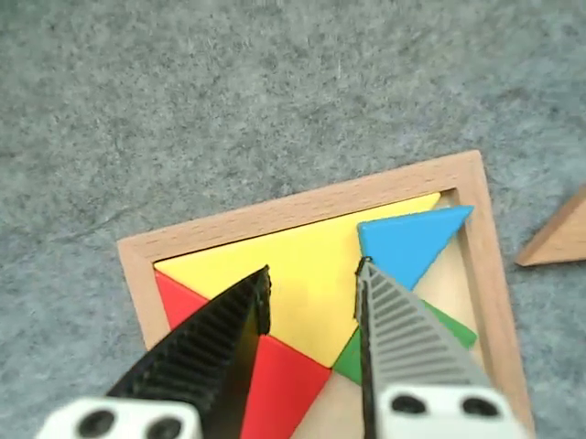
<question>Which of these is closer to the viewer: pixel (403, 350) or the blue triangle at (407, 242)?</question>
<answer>pixel (403, 350)</answer>
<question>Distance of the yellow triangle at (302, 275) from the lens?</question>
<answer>13.5 centimeters</answer>
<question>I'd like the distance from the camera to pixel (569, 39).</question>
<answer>13.4 centimeters</answer>
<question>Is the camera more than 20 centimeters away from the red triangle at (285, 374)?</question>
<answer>nope</answer>
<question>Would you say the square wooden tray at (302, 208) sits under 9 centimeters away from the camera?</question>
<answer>nope</answer>
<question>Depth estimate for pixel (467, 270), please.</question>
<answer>13.8 centimeters</answer>
